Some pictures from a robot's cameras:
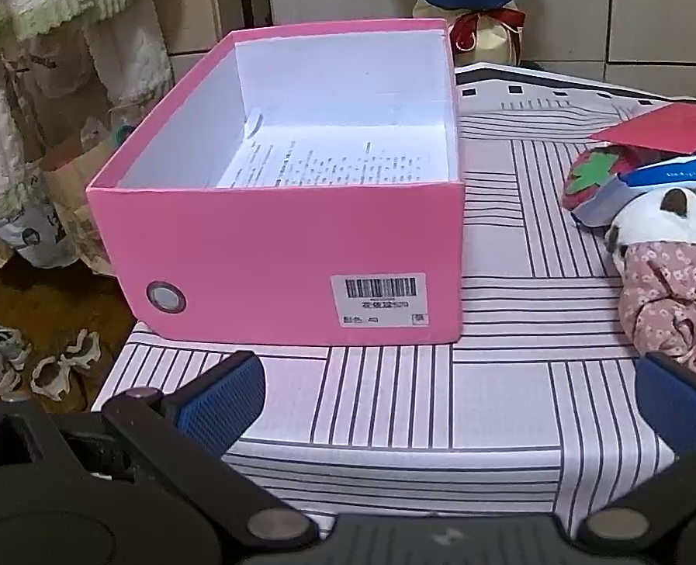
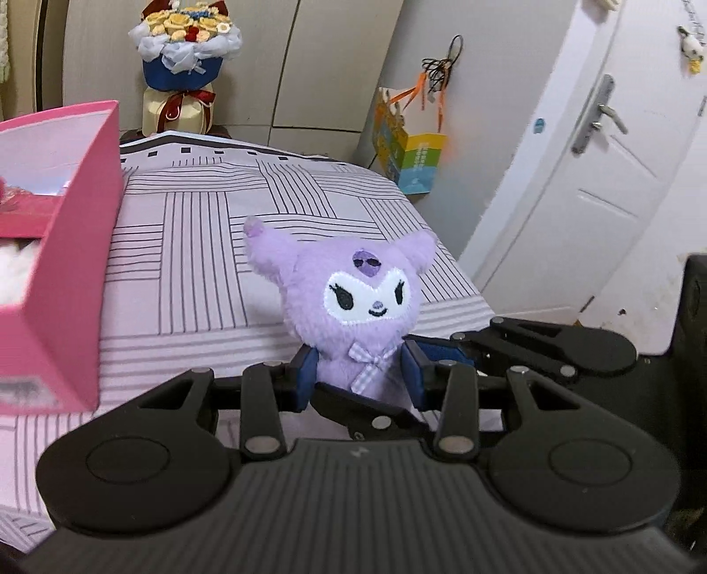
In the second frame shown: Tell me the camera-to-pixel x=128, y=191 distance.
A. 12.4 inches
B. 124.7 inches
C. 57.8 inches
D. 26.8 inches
A.
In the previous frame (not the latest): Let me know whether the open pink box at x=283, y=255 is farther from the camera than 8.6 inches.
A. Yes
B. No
A.
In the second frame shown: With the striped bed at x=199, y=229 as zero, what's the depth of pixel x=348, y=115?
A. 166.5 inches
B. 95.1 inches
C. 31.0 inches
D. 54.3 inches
C.
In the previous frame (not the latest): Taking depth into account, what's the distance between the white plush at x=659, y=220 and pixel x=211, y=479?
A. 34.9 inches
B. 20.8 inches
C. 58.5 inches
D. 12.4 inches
D.
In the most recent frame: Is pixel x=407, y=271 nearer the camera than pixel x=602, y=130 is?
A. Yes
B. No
A.
